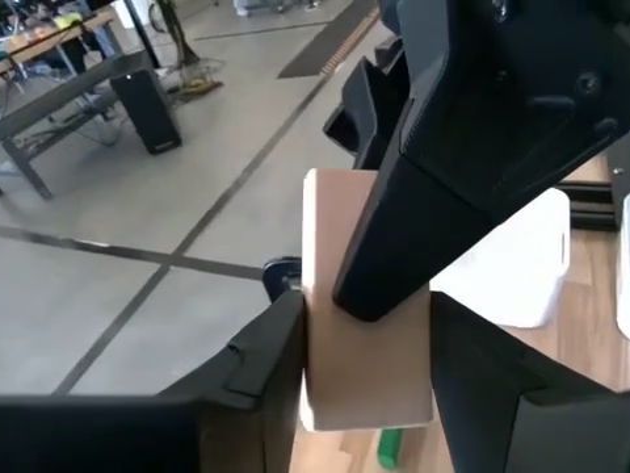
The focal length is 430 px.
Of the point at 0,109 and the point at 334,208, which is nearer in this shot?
the point at 334,208

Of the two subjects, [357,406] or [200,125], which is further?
[200,125]

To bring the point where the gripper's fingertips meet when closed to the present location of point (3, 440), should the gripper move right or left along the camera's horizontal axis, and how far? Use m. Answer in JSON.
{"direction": "left", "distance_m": 0.039}

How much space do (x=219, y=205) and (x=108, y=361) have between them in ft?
3.506

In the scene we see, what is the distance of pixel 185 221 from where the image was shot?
2.477 m

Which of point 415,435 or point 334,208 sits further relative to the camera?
point 415,435

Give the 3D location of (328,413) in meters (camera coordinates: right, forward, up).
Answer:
(0.003, 0.097, -0.041)

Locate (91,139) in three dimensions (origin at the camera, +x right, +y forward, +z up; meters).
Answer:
(-2.013, 3.871, 0.869)

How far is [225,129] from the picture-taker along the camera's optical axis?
336.3 centimetres

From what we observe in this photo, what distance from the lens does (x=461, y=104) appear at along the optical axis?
78 mm

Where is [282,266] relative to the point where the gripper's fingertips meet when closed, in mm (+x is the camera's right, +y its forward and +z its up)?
(-52, 414, -16)

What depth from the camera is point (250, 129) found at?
128.21 inches

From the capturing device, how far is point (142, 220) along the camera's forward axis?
2612 mm

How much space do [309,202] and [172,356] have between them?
1.761 meters

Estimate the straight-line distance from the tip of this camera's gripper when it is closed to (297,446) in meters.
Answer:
0.335

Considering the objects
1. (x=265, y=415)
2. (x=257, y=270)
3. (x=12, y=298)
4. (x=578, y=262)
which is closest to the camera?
(x=265, y=415)

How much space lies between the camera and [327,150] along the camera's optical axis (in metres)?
2.715

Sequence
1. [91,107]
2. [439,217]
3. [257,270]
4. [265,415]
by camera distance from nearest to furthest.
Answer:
1. [265,415]
2. [439,217]
3. [257,270]
4. [91,107]

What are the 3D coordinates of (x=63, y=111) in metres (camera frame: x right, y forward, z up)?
(-2.198, 3.764, 1.097)

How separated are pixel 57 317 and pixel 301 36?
3.966 m

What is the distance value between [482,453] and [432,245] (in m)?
0.040

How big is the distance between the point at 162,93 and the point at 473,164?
3492mm

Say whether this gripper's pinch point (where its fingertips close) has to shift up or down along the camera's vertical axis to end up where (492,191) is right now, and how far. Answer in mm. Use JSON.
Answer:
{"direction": "up", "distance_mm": 29}

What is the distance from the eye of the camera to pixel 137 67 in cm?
313.3

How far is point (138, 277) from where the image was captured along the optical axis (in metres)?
2.170

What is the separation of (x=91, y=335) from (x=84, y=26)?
2764mm

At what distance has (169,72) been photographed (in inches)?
184.85
